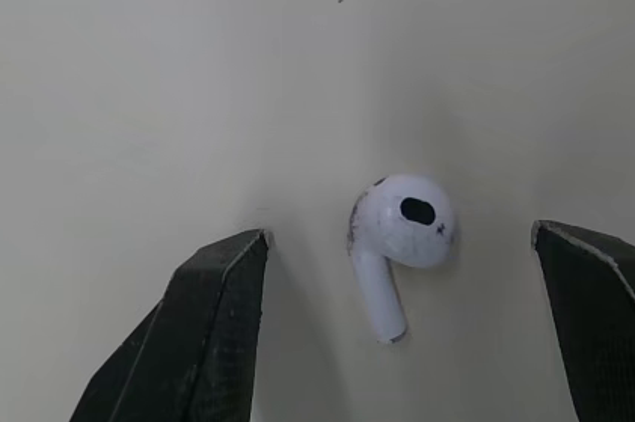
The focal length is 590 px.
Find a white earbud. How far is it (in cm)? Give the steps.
Location: (397, 234)
Endpoints: (363, 298), (429, 179)
Size in pixels = √((429 - 363)² + (298 - 179)²) = 136 px
Physical size ≈ 2.3 cm
Depth = focal length × physical size / size in pixels = 590 × 2.3 / 136 = 10.0 cm
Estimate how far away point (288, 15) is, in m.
0.094
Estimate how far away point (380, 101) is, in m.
0.097
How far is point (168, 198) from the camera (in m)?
0.099
